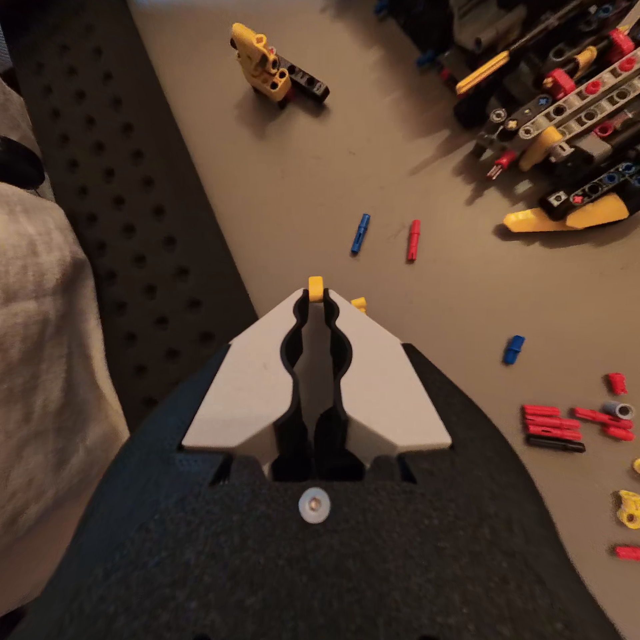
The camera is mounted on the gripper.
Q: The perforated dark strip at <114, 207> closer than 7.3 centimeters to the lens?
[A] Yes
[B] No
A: B
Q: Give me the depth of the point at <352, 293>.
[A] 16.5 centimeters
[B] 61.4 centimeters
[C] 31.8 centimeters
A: A
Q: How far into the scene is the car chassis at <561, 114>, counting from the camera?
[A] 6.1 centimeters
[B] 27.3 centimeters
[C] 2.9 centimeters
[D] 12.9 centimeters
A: D
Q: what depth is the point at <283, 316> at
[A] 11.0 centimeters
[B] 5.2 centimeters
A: A
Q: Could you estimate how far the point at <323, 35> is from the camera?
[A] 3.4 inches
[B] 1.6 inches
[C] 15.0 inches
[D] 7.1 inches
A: D
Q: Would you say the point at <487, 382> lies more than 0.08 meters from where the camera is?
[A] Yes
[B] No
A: A
